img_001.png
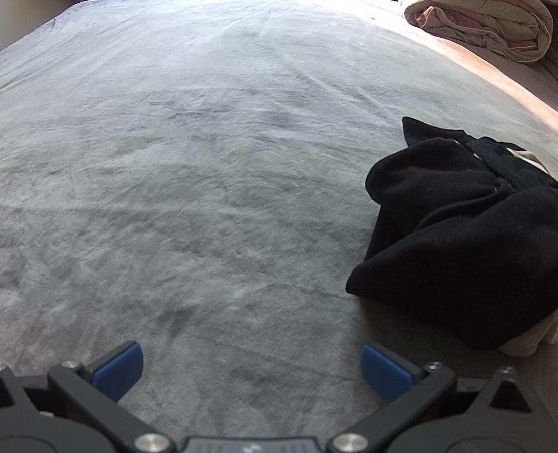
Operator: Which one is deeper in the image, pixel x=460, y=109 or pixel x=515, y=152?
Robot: Looks like pixel x=460, y=109.
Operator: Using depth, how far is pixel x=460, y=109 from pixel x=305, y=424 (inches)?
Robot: It's about 19.0 inches.
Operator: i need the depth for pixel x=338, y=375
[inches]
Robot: Its depth is about 7.2 inches.
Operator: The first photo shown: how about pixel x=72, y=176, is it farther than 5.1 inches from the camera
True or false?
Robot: True.
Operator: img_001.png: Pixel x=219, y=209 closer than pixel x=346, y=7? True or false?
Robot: True.
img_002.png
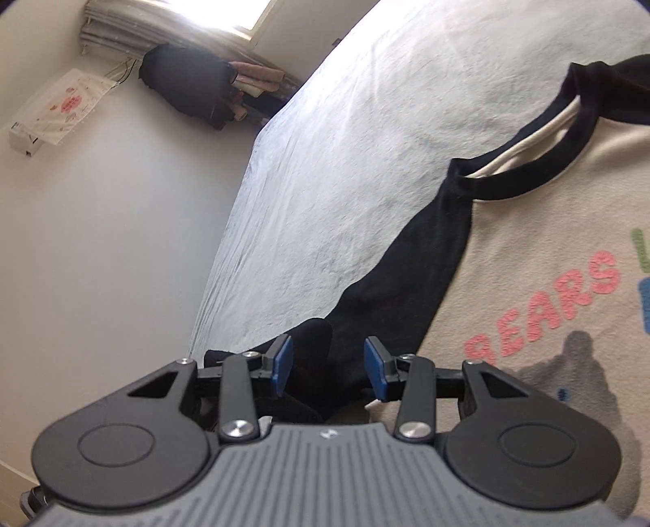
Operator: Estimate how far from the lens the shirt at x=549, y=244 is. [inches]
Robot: It's 6.0 inches away.
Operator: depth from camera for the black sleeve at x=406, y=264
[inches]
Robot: About 10.2 inches.
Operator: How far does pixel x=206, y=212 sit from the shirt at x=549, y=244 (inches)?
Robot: 81.8 inches
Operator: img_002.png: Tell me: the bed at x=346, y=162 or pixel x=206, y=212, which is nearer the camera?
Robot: The bed at x=346, y=162 is in front.
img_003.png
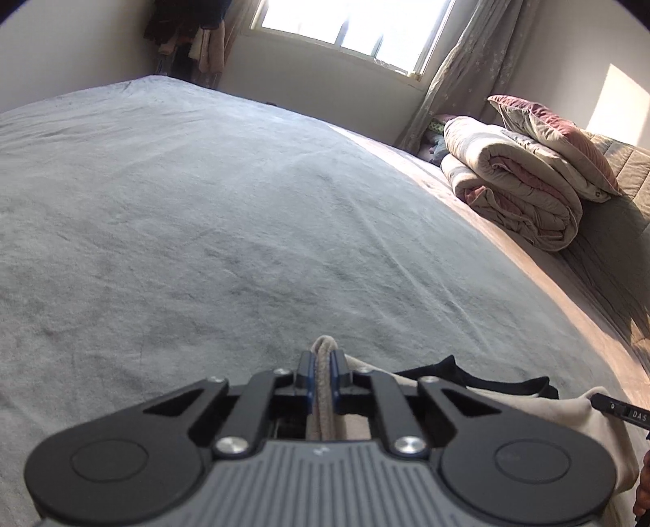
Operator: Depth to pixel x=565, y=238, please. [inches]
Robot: The depth is 31.4 inches.
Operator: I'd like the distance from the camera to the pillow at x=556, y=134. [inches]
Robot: The camera is 26.1 inches from the pillow at x=556, y=134.
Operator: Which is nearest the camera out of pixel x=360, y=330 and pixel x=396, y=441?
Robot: Closer: pixel x=396, y=441
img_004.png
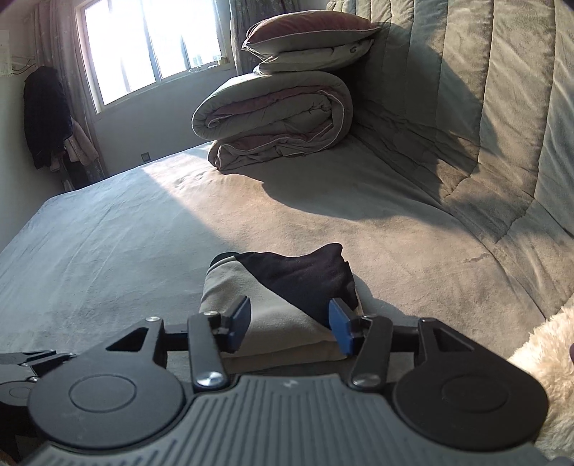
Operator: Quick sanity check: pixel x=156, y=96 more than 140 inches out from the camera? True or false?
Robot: False.
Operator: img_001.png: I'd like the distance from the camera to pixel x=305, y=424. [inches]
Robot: 6.4 inches.
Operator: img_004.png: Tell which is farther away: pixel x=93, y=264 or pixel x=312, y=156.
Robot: Pixel x=312, y=156, by depth.
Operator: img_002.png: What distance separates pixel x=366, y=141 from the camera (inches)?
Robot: 17.1 inches from the camera.
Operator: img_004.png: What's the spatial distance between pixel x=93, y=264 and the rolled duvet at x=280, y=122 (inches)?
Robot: 26.5 inches or so.
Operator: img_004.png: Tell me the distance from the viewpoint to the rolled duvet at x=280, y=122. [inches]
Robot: 30.7 inches.
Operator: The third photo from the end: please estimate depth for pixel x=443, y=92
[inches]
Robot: Around 11.9 inches.
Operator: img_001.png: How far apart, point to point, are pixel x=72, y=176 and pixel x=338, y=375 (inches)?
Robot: Just about 12.0 inches.
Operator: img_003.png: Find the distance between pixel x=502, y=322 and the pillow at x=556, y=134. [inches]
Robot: ~32.0 inches
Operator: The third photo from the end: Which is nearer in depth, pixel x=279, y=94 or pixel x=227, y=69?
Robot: It's pixel x=227, y=69.
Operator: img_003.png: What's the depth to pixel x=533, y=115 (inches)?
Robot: 31.3 inches, roughly.
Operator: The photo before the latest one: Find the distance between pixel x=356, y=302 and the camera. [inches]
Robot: The camera is 11.0 inches from pixel x=356, y=302.
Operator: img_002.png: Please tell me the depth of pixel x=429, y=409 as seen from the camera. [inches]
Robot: Somewhere near 2.5 inches.
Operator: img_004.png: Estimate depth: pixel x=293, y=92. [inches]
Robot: I'd estimate 28.6 inches.
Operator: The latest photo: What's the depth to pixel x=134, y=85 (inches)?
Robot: Roughly 75.0 inches.
